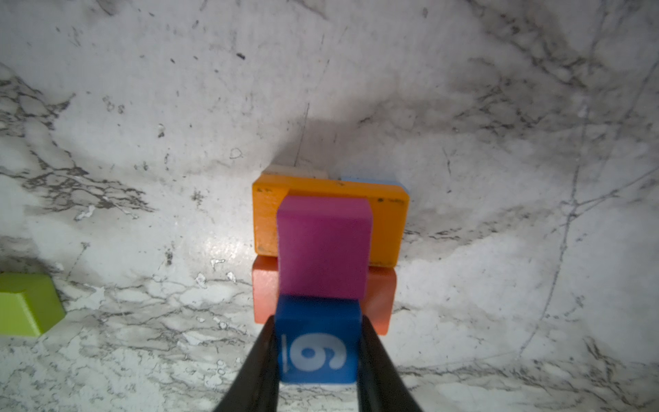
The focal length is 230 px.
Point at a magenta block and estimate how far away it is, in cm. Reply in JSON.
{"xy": [323, 226], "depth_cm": 7.1}
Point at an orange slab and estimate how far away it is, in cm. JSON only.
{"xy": [388, 198], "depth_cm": 8.3}
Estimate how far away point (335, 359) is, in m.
0.081
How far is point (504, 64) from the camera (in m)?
0.093
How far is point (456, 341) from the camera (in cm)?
14.0
